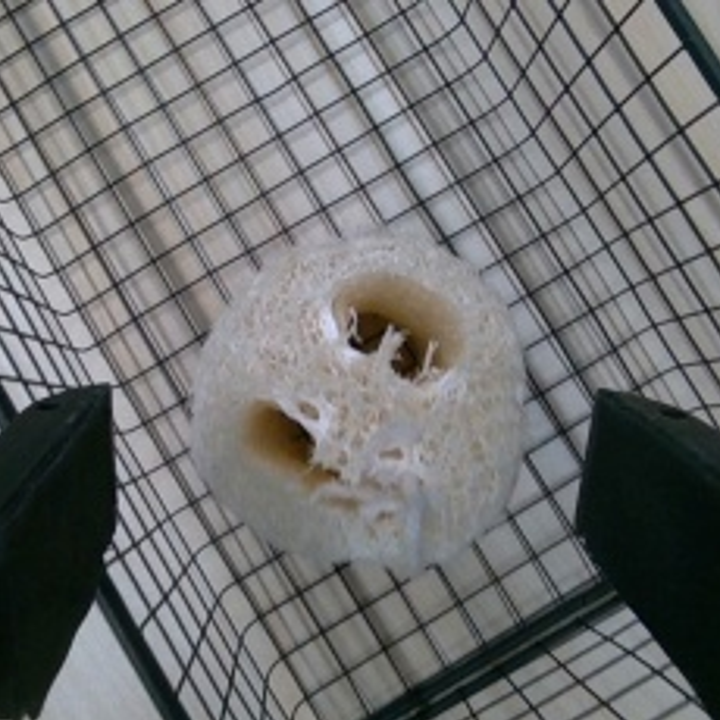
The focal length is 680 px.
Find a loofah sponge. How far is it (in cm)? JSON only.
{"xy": [358, 430], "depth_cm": 12.0}
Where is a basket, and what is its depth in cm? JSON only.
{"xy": [104, 148], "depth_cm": 20.4}
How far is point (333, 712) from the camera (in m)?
0.195
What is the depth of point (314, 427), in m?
0.122
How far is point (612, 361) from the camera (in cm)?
19.8
